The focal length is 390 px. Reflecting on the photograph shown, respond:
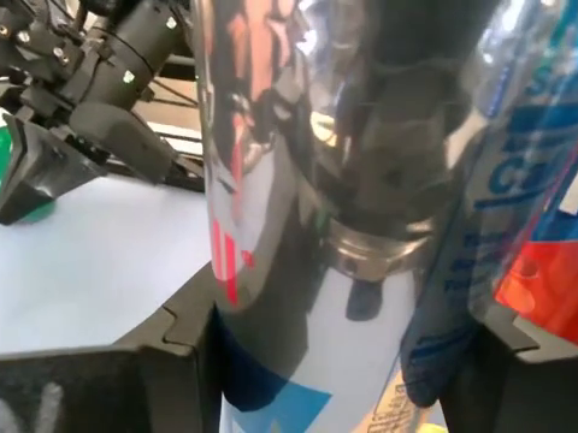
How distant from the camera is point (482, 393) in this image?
7.2 cm

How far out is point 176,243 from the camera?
478 millimetres

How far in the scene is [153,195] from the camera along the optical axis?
1.822 ft

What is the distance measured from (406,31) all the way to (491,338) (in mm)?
56

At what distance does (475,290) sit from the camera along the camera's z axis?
6.3 cm

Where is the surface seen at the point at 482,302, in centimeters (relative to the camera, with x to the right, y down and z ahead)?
(3.4, 1.5, 6.7)

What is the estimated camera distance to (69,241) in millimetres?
467

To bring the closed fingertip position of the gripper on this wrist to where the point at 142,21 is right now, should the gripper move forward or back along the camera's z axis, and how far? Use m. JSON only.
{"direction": "forward", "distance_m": 0.190}

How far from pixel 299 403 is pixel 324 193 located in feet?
0.139

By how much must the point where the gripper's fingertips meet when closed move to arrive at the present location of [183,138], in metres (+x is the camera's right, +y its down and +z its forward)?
(-0.197, -0.155, 0.579)

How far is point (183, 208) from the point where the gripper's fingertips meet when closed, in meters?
0.454

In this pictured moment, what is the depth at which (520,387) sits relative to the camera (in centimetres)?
6.2

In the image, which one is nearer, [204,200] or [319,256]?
[319,256]

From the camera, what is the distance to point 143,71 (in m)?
0.316

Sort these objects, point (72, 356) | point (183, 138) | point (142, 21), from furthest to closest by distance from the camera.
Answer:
point (183, 138) → point (142, 21) → point (72, 356)

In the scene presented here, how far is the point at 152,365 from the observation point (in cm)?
5.0

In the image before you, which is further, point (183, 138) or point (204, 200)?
point (183, 138)

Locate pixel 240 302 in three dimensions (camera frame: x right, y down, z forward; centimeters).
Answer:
(-0.9, 1.5, 7.0)

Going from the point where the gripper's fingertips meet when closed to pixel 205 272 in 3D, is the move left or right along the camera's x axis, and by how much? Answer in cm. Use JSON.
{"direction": "left", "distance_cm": 3.2}

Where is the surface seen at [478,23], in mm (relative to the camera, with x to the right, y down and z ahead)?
(20, -20, 40)

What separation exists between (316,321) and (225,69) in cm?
4.0

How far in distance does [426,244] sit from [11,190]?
481mm

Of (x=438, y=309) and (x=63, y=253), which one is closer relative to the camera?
(x=438, y=309)

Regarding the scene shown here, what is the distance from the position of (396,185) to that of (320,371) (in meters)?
0.036

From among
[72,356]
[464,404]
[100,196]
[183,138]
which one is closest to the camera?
[72,356]

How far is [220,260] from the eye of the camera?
0.071m
